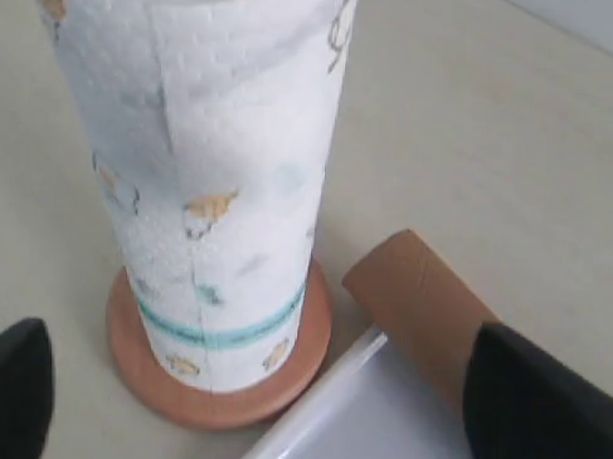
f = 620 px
The paper towel roll sideways from the fingers: how far in meters?
Answer: 0.013 metres to the left
what depth is the brown cardboard tube @ (409, 291) at
Answer in meters.
Answer: 0.312 metres
The brown cardboard tube @ (409, 291): left or right of the hand?
Answer: right
